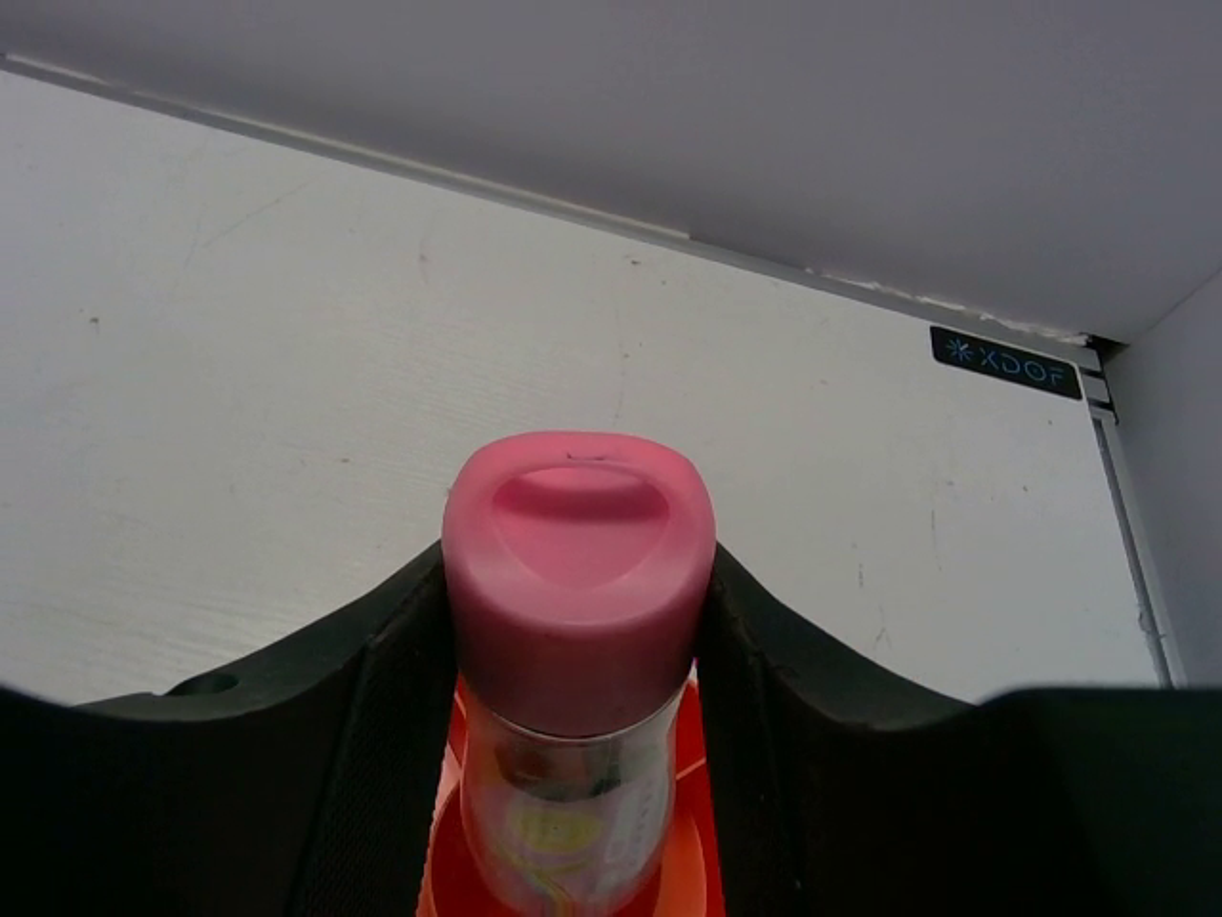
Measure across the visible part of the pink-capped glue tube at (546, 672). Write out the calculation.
True span ≈ 3.5 cm
Edges: (460, 670), (685, 677)
Span in pixels = sqrt((685 - 460)^2 + (677 - 670)^2) = 225 px
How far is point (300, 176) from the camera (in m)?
0.463
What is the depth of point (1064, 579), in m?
0.420
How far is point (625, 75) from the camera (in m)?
0.447
